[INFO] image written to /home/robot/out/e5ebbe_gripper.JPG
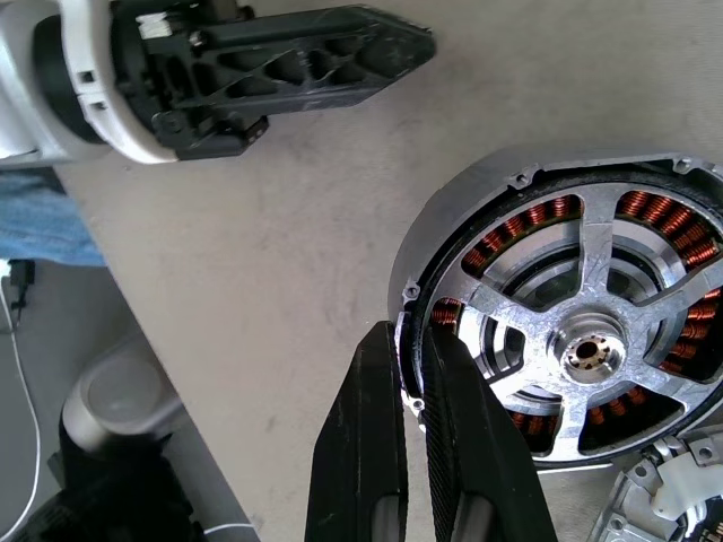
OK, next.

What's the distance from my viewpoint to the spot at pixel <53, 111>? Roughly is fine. 6 in.
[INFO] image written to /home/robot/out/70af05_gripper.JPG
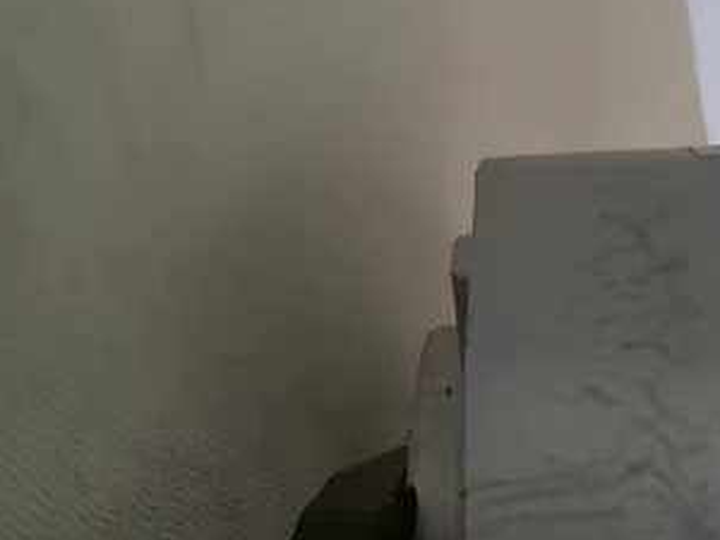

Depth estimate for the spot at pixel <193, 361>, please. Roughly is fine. 4 in.
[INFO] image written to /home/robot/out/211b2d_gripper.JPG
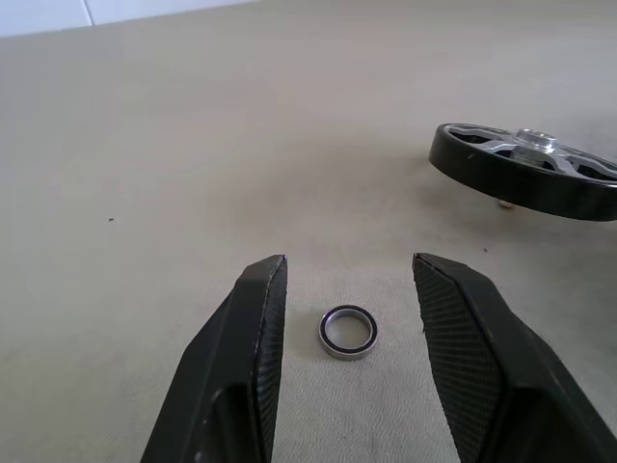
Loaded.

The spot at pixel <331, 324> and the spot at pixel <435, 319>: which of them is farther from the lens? The spot at pixel <331, 324>.
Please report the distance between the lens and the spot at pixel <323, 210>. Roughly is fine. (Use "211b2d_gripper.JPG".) 7 in.
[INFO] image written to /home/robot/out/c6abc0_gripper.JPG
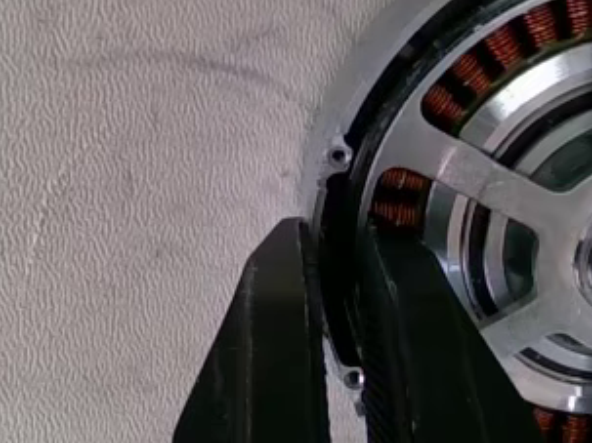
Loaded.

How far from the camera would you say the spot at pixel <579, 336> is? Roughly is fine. 4 in.
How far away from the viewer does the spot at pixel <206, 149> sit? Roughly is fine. 5 in.
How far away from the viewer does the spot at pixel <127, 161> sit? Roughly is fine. 4 in.
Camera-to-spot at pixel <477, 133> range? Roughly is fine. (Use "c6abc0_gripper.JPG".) 4 in.
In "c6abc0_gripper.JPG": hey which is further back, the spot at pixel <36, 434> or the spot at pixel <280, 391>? The spot at pixel <36, 434>.
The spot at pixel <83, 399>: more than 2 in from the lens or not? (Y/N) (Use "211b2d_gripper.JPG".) Y.
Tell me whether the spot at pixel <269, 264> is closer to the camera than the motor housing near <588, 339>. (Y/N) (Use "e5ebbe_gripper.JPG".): N.
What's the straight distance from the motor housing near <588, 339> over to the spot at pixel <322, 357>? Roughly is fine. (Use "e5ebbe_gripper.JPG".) 5 in.
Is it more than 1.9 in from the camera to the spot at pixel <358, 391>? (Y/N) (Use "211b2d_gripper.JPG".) Y.
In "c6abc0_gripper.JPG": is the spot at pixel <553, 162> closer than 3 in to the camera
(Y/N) N.
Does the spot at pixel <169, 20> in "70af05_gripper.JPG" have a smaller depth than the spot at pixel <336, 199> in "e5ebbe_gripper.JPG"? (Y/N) Y.
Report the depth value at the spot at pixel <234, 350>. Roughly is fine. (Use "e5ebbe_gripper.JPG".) 8 in.
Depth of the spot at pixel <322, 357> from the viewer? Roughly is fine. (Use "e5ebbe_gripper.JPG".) 7 in.
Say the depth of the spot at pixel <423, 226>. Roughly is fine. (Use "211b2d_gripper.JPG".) 7 in.
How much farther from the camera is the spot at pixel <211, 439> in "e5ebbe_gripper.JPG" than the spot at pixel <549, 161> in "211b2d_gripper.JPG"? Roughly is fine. 2 in.
